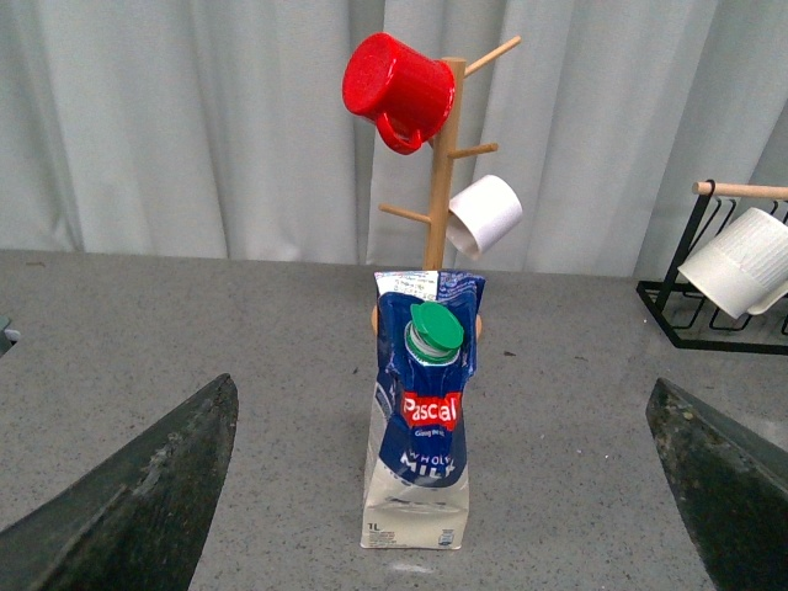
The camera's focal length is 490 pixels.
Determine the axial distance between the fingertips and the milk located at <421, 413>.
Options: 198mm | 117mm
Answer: 117mm
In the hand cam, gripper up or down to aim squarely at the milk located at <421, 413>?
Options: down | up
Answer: down
